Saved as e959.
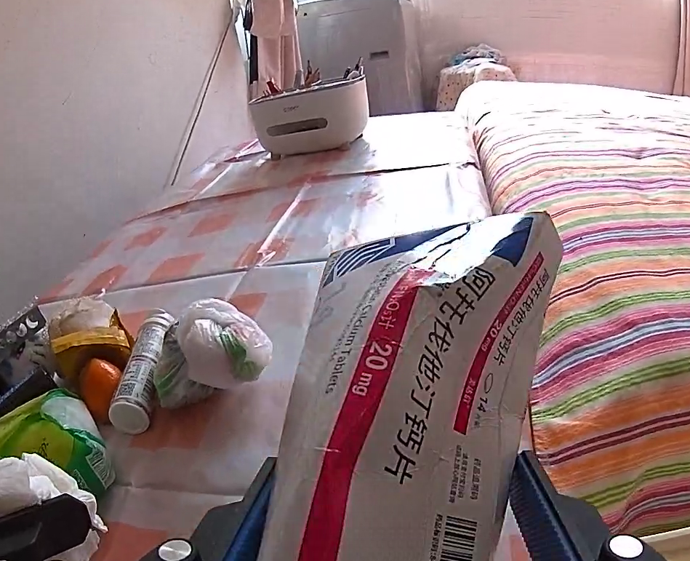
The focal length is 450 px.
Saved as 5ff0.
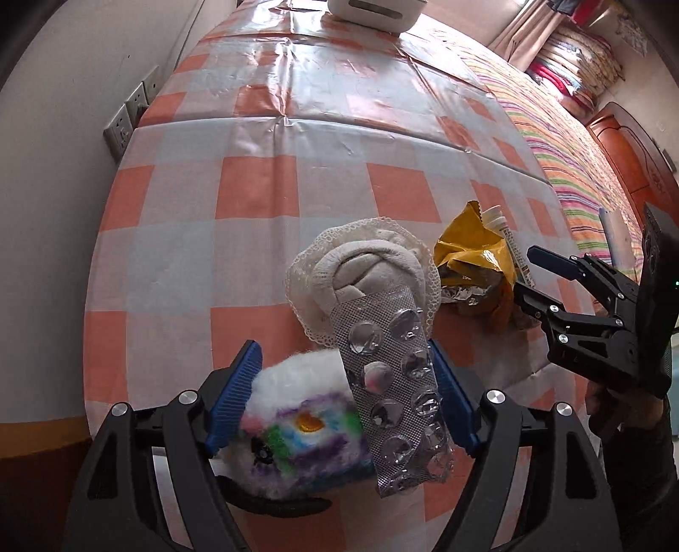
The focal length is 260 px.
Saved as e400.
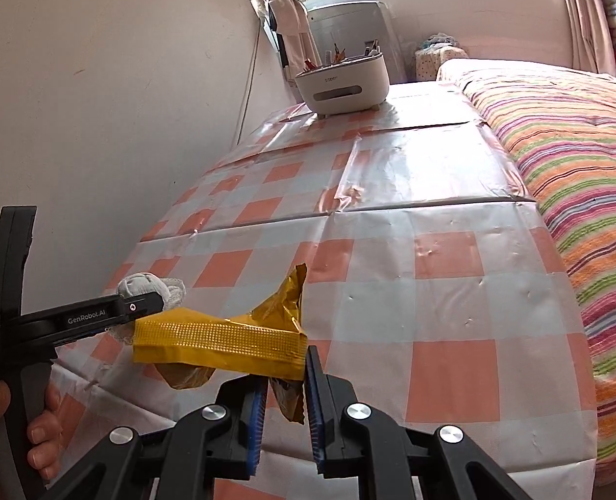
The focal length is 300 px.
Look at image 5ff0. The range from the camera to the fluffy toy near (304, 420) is 8.7cm.
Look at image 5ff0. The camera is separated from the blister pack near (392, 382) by 8.5cm.
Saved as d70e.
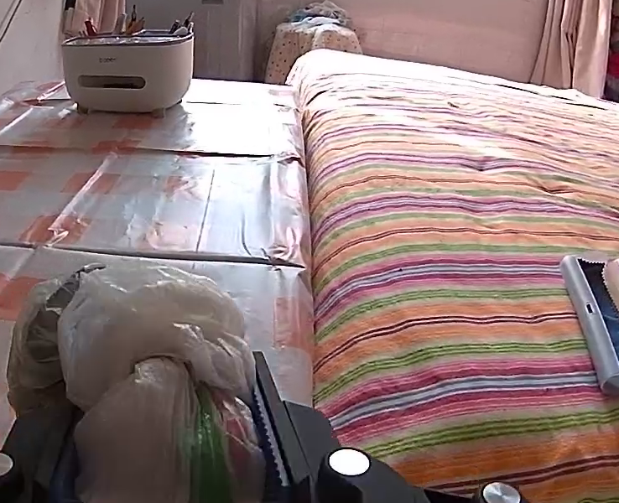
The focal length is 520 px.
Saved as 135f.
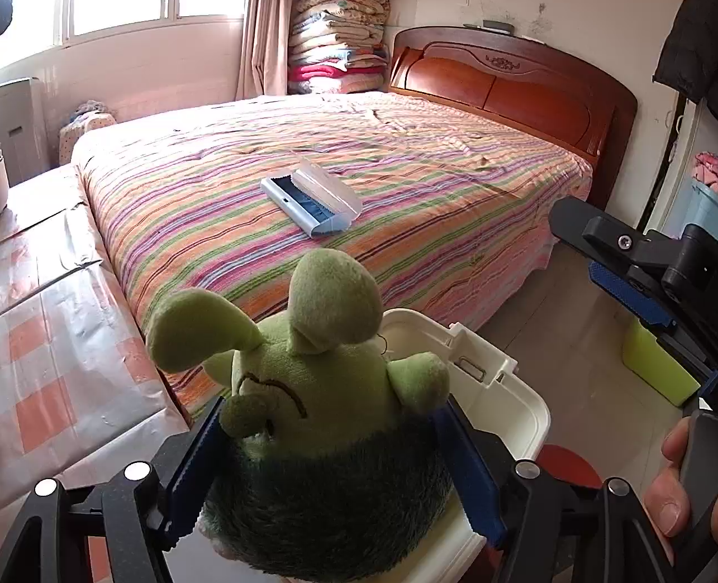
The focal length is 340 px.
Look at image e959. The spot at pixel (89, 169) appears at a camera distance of 84.1cm.
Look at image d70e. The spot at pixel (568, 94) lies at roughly 141.3cm from the camera.
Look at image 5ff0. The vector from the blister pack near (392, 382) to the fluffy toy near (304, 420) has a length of 3.6cm.
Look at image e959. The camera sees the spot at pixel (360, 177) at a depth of 60.6cm.
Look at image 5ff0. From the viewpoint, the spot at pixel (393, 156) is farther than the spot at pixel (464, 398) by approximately 13.8cm.
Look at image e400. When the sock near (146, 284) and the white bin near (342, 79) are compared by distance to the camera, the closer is the sock.
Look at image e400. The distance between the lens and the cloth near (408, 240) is 25.9cm.
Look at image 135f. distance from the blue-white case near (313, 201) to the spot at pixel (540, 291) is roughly 111.7cm
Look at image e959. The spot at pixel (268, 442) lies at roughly 23.7cm from the camera.
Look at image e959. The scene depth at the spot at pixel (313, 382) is 9.6cm.
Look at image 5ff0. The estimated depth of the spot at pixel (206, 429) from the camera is 6.1cm.
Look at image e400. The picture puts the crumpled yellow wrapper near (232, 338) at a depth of 9.0cm.
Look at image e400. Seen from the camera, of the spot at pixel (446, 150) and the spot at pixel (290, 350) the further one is the spot at pixel (446, 150).
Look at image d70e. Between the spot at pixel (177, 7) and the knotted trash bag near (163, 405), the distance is 214.6cm.
